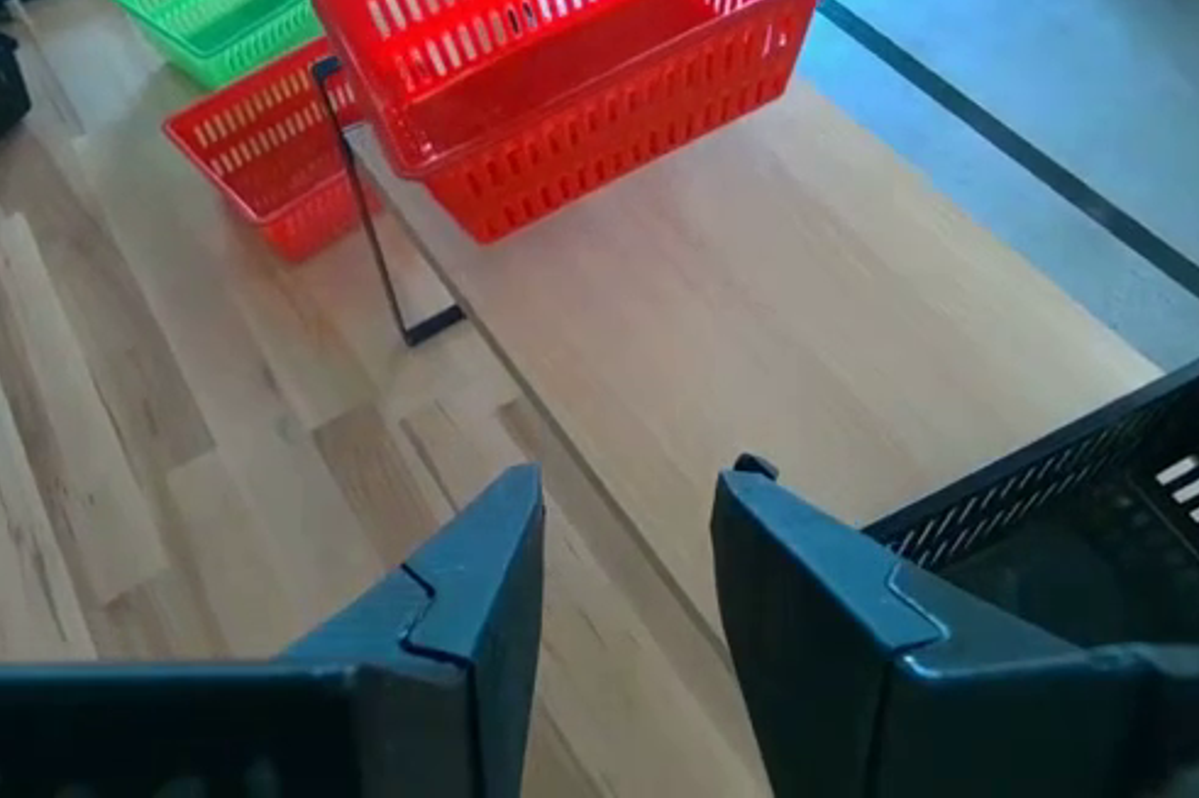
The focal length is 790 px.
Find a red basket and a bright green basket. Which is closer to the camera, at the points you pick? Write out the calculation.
Red basket: pixel (257, 137), depth ~ 53.0 cm
Bright green basket: pixel (213, 1), depth ~ 59.8 cm
Depths: 53.0 < 59.8
Closer: red basket
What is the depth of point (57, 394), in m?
0.446
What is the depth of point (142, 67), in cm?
59.5
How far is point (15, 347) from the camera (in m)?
0.462
